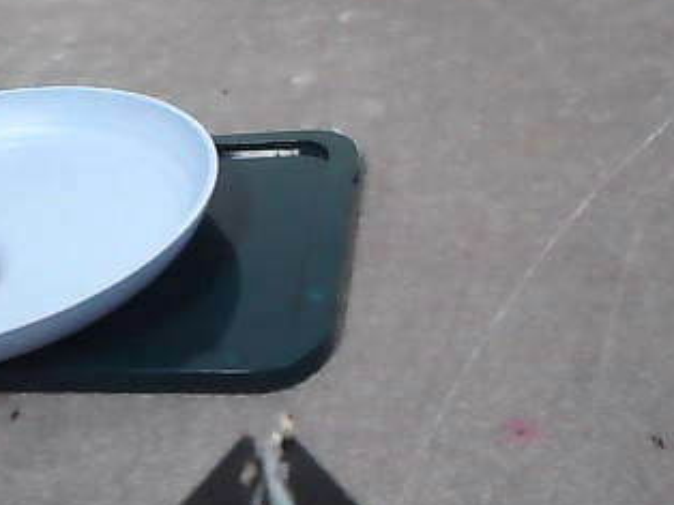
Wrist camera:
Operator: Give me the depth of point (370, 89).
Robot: 19.1 inches
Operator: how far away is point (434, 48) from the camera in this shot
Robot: 20.5 inches
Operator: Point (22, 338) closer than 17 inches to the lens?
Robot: Yes
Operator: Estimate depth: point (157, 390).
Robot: 12.3 inches
